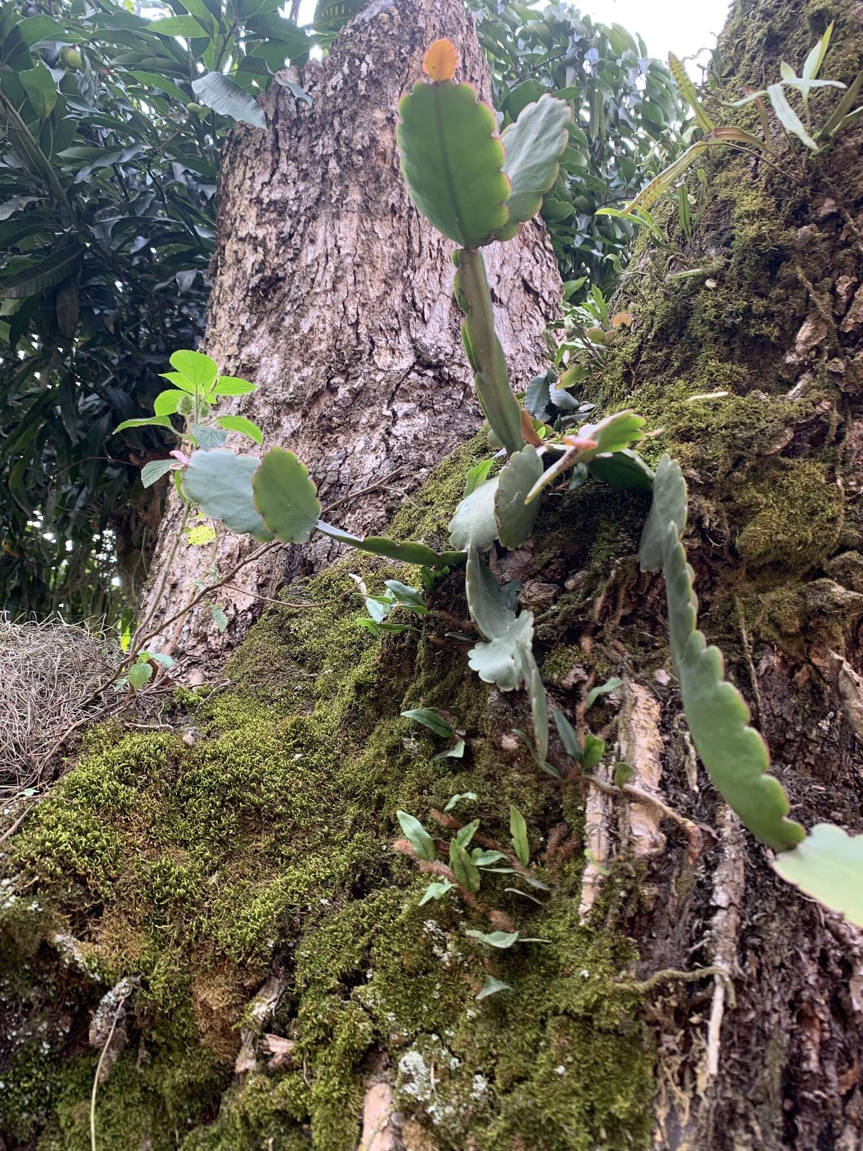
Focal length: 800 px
How far does the camera sit from the drooping leaf at column 723, row 715?
[A] 29.8 centimetres [B] 17.0 centimetres

[A] 29.8 centimetres

wondering how long the cactus-like stem segment at column 487, row 350 is
[A] 33.5 centimetres [B] 19.3 centimetres [C] 6.4 centimetres [D] 11.1 centimetres

[D] 11.1 centimetres

